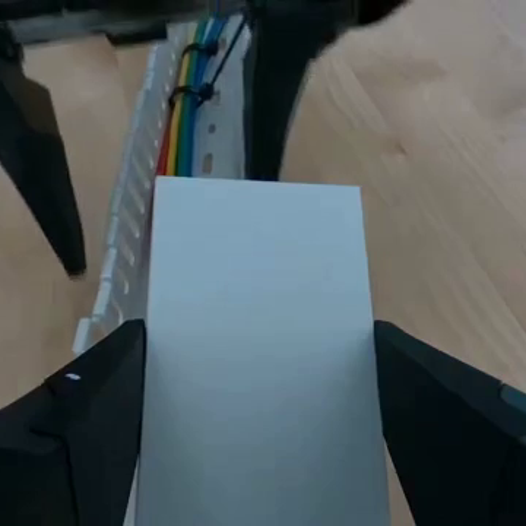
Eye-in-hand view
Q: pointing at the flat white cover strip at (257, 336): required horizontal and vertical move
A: Right 0.0 in / up 0.2 in.
